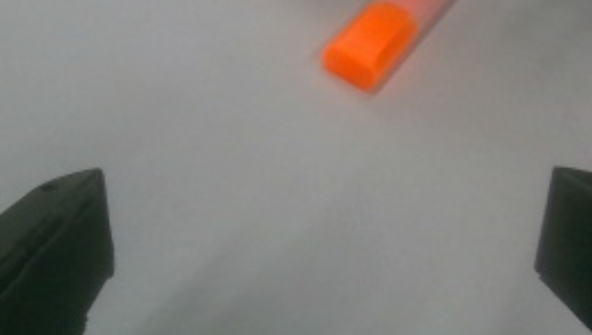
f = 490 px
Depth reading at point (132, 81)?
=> approx. 6.8 inches
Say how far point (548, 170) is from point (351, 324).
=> approx. 4.0 inches
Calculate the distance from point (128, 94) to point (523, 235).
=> approx. 5.7 inches
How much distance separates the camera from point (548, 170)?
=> approx. 7.3 inches
